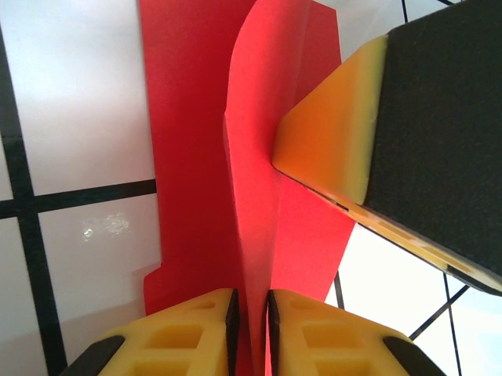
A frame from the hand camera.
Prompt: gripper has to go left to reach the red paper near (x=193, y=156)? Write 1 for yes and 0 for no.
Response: 1

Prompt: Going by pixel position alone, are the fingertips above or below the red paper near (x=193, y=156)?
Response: below

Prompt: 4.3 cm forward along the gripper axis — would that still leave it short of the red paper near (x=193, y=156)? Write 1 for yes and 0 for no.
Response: 0

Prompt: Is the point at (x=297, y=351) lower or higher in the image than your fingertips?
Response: lower

